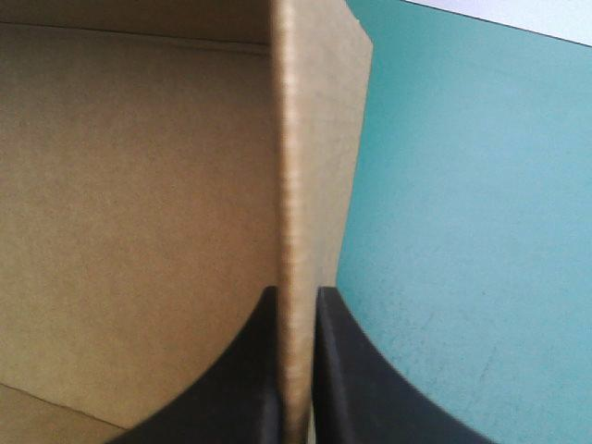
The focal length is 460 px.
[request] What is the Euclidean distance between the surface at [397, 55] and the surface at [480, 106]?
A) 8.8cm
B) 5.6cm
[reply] A
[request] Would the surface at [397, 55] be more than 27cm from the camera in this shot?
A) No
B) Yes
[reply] B
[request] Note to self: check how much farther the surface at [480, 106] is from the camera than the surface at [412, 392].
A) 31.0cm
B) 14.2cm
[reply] A
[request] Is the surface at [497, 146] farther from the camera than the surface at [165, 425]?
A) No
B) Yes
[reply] B
